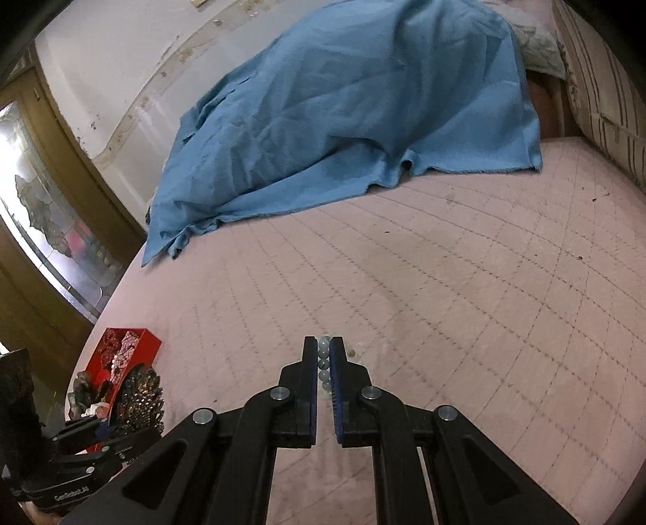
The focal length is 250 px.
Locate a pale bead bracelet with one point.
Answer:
[323,364]

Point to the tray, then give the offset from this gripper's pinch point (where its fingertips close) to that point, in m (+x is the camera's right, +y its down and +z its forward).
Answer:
(145, 343), offset (-0.258, 0.060, 0.165)

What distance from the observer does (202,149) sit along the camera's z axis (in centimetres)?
49.9

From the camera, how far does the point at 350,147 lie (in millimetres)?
372

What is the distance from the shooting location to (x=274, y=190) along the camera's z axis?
0.44 meters

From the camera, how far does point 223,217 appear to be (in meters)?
0.52

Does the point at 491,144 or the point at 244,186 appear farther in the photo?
the point at 244,186

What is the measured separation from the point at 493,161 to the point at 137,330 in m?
0.60

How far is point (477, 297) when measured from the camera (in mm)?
167

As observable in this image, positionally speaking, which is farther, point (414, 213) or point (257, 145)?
point (257, 145)

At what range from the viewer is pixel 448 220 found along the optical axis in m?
0.23

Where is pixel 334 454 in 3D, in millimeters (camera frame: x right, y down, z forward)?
(11, 120, 140)

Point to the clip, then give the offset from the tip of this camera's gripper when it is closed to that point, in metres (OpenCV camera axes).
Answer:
(141, 400), offset (-0.137, 0.056, 0.008)

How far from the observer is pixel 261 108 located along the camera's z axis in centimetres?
34.9

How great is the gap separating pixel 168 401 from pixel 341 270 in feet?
0.85

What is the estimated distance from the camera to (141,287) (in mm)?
535

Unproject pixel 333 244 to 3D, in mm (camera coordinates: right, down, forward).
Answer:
(17, -41, 294)

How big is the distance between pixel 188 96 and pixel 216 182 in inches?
20.94

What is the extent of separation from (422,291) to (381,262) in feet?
0.19

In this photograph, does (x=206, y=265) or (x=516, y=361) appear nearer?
(x=516, y=361)
